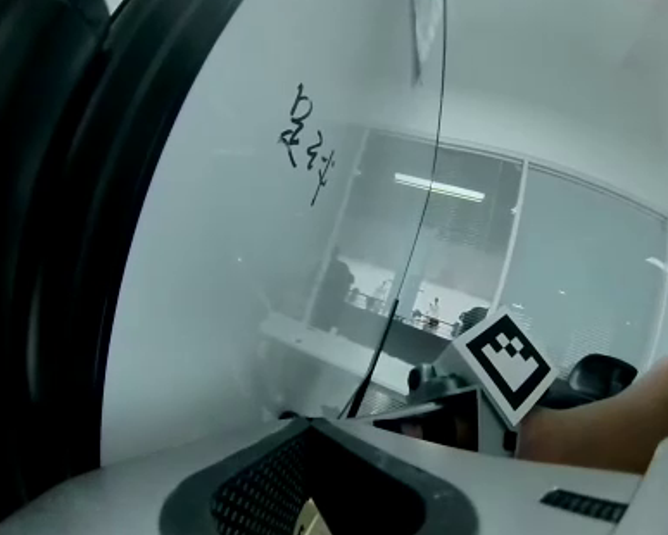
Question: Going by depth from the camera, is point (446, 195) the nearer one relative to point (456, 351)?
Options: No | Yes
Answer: No

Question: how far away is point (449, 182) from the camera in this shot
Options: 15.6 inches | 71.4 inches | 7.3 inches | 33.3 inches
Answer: 71.4 inches

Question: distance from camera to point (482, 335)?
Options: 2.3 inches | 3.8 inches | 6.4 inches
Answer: 6.4 inches

